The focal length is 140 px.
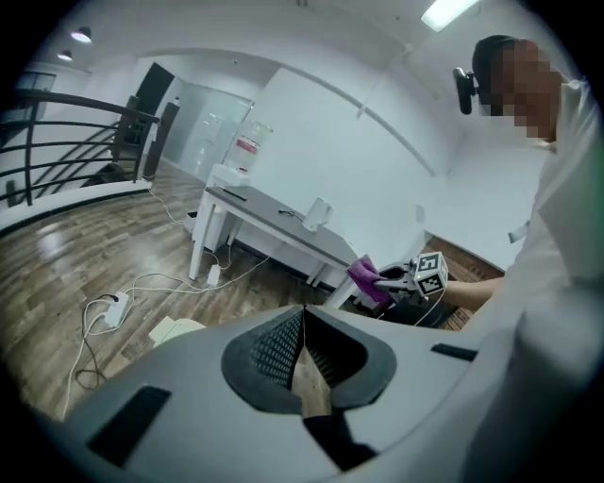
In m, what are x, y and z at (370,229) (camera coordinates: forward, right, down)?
(1.597, 0.797, -0.089)

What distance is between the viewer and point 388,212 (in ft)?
5.067

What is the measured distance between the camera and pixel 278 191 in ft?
4.798

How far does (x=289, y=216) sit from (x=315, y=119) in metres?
1.103

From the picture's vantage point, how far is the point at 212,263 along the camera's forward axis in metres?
1.222

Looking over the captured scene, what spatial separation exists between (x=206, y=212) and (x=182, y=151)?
3993mm

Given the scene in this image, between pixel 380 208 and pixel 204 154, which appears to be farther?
pixel 204 154

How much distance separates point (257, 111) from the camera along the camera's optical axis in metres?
1.188

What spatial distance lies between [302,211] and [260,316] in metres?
1.489

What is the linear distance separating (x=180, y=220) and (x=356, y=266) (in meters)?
1.988

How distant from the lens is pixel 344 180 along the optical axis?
144.6 cm

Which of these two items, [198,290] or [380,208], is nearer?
[198,290]

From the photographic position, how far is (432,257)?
28.8 centimetres

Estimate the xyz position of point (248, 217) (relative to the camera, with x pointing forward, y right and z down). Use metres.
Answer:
(0.787, -0.310, -0.114)

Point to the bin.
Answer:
[173,331]

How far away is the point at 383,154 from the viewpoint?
136.8 cm

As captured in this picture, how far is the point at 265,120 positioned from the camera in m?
1.223

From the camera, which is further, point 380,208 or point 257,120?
point 380,208
